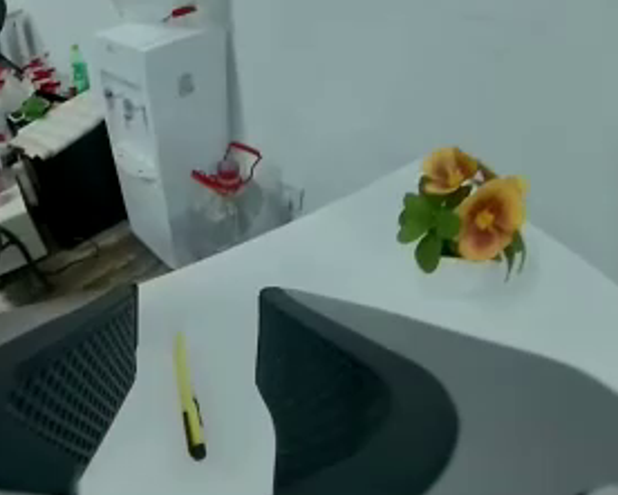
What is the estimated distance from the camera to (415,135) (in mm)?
700

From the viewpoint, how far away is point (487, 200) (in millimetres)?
265

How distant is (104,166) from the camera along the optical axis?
1071 mm

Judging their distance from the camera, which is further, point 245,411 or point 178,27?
point 178,27

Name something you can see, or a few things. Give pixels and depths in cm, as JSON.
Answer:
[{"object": "knife", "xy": [189, 402], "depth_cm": 25.1}]

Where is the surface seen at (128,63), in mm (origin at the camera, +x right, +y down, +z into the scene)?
(-414, -417, 631)

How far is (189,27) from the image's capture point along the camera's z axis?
68.1 centimetres

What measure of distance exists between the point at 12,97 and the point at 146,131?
1085 mm

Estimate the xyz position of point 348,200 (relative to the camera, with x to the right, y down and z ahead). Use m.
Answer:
(0.050, -0.057, 0.440)

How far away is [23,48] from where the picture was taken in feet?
4.870

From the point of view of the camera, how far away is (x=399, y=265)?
0.386 metres

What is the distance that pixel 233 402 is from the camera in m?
0.271

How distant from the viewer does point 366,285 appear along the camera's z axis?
363 millimetres

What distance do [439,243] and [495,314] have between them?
0.422 ft

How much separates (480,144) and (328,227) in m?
0.424

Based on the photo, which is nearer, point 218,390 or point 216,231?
point 218,390

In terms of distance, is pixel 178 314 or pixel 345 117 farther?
pixel 345 117

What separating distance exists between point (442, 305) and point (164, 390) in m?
0.266
